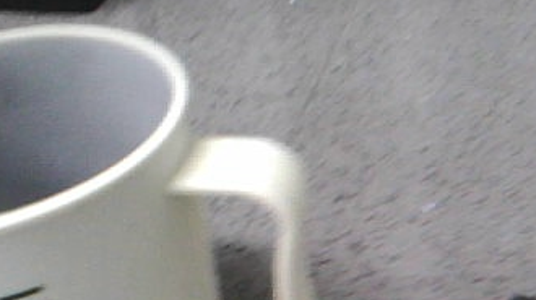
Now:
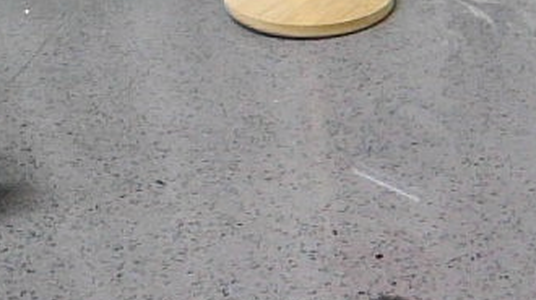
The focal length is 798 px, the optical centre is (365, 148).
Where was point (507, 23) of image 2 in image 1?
out of view
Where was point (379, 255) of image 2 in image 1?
out of view
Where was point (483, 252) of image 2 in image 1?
out of view
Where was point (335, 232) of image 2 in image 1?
out of view
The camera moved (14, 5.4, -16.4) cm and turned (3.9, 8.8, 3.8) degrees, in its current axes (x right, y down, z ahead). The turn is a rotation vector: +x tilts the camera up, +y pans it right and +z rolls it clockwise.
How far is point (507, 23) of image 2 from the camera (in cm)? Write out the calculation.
Match in image 1: out of view, so can't triangulate
Depth ~ 56.5 cm
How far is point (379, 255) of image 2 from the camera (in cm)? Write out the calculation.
Match in image 1: out of view, so can't triangulate
Depth ~ 35.5 cm
